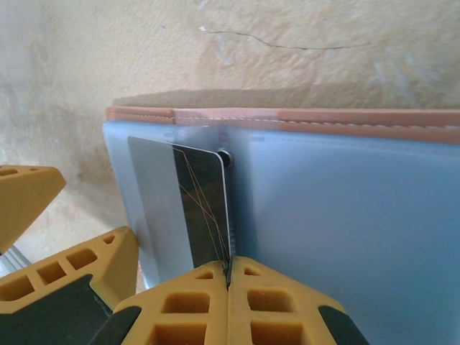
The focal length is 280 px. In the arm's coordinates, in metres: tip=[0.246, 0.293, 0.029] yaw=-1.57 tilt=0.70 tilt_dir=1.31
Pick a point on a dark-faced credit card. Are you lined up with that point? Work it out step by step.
Dark-faced credit card: pixel (190, 208)
Going straight down, the gripper lands at: (251, 256)
Gap right in the image ≈ -0.024 m
Gap up in the image ≈ 0.014 m
Image right, in the arm's axes = (cos(yaw), sin(yaw)) = (cos(-1.57), sin(-1.57)) = (0.001, -1.000)
Image up, in the arm's axes = (-sin(yaw), cos(yaw)) = (1.000, 0.001)
Move = gap right × image right + gap up × image up = -0.024 × (0.001, -1.000) + 0.014 × (1.000, 0.001) = (0.014, 0.024) m
Goal = tip + move = (0.246, 0.293) + (0.014, 0.024) = (0.260, 0.317) m
Length of the move = √(0.014² + 0.024²) = 0.028 m
Lined up (within 0.02 m)? 0.028 ≥ 0.02, so no
